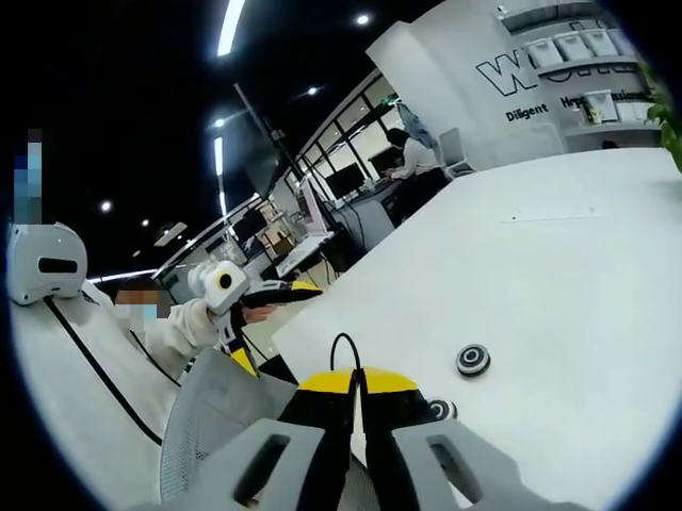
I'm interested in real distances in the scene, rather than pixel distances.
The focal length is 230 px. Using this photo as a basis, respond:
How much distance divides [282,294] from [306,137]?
5.034 metres

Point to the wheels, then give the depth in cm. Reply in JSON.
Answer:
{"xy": [473, 359], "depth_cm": 22.2}

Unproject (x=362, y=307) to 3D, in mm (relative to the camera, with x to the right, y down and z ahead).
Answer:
(23, 106, 512)

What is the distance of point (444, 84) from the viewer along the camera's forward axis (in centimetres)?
173.5

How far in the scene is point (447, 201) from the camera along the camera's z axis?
2.737 feet

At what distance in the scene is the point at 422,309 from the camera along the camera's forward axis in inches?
15.40

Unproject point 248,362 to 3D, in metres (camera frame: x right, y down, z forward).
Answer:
(-0.127, 0.124, 0.236)

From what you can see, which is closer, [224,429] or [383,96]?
[224,429]

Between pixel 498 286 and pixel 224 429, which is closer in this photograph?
pixel 224 429

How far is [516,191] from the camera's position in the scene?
0.562m

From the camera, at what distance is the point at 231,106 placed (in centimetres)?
210.4

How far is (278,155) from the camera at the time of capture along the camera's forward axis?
596 millimetres

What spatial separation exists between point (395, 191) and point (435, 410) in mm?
2212

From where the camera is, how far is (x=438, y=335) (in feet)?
1.031

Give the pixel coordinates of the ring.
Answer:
[343,351]

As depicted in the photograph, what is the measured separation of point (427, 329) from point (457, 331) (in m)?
0.054

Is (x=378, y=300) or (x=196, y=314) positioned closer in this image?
(x=196, y=314)

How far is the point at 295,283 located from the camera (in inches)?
13.36

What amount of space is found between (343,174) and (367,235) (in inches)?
35.27
